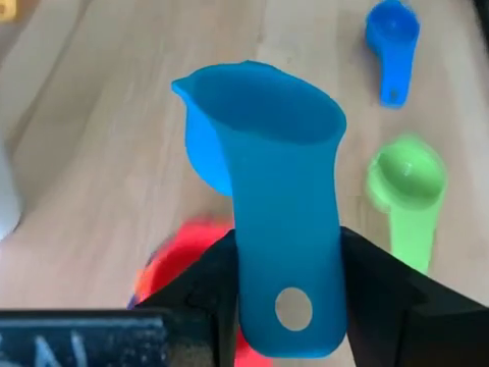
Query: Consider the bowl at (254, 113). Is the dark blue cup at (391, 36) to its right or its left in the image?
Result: right
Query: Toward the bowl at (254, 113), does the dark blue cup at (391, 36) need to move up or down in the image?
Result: down
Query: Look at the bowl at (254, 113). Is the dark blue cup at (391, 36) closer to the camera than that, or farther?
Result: farther
